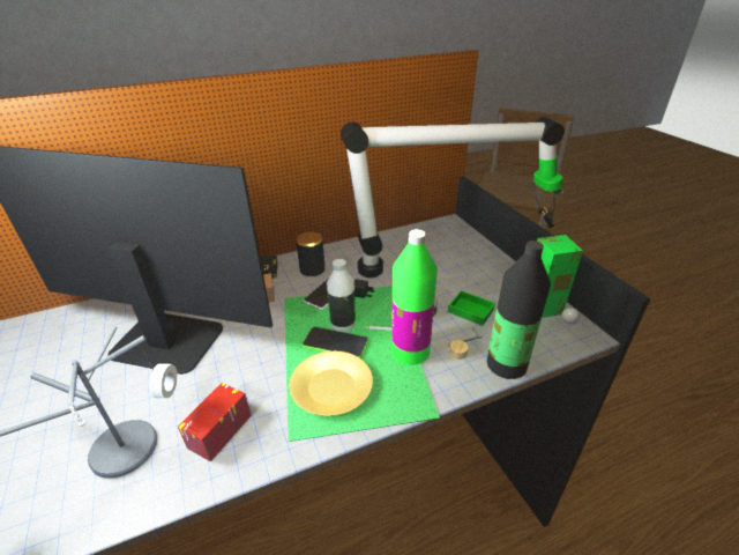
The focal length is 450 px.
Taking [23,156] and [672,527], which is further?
[672,527]

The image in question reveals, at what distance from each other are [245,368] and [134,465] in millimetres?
279

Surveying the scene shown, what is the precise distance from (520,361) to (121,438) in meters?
0.794

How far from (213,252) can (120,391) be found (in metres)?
0.379

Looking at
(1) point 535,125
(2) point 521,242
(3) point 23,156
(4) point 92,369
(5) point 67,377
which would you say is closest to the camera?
(4) point 92,369

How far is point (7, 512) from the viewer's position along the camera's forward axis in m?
0.747

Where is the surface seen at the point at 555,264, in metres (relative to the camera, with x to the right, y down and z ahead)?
(0.427, -0.030, 1.027)

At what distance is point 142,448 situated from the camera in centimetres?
82.6

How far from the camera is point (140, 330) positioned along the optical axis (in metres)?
1.093

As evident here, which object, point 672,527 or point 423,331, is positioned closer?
point 423,331

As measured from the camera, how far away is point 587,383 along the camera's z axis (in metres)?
1.177

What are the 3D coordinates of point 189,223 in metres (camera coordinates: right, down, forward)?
(-0.334, -0.100, 0.835)

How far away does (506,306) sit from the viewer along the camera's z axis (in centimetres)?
87.2

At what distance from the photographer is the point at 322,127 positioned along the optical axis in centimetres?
121.4

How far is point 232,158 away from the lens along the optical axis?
1162 millimetres

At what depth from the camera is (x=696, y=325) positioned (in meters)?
2.354

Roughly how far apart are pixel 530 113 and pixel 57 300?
8.112 ft
